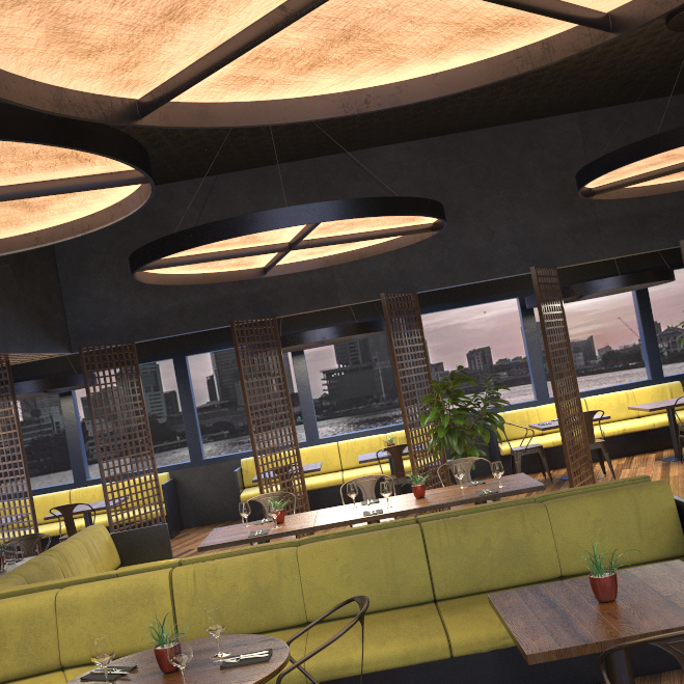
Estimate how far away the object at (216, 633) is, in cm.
395.5
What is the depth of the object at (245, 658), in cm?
381.9
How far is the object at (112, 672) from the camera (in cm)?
396.5
